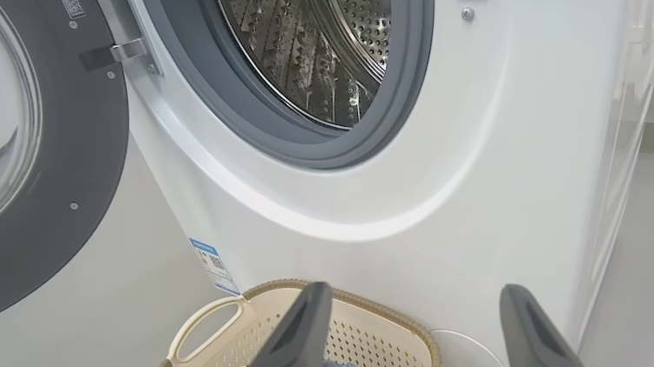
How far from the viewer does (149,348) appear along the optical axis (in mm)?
696

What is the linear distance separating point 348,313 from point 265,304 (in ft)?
0.366

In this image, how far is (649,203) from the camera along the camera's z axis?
2.310ft

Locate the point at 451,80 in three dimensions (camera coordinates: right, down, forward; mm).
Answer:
(89, -74, 307)

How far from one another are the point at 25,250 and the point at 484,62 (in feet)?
1.709

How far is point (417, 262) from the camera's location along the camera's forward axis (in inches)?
16.03

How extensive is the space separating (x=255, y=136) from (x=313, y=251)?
143mm

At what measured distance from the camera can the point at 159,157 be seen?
23.84 inches

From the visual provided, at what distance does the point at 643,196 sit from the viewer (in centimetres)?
72.7

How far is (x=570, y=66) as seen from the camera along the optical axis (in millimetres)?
235

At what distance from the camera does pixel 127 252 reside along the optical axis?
961mm

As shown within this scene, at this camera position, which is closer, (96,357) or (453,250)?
(453,250)

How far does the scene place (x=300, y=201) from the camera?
0.500 meters

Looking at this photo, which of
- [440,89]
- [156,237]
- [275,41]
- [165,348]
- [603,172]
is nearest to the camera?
[603,172]

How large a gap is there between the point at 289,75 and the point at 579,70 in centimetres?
37.4

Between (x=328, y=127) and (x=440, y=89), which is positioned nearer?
(x=440, y=89)

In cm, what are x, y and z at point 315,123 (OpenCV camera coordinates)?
(-1.1, -6.4, 49.3)

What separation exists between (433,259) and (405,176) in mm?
82

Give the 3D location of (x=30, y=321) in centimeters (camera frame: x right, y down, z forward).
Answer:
(-52.5, 24.9, 83.2)

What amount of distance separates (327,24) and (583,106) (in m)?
0.431

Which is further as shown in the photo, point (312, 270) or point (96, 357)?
point (96, 357)

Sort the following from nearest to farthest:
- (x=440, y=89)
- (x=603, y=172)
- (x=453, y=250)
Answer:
(x=603, y=172) → (x=440, y=89) → (x=453, y=250)

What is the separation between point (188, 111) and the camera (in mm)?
536
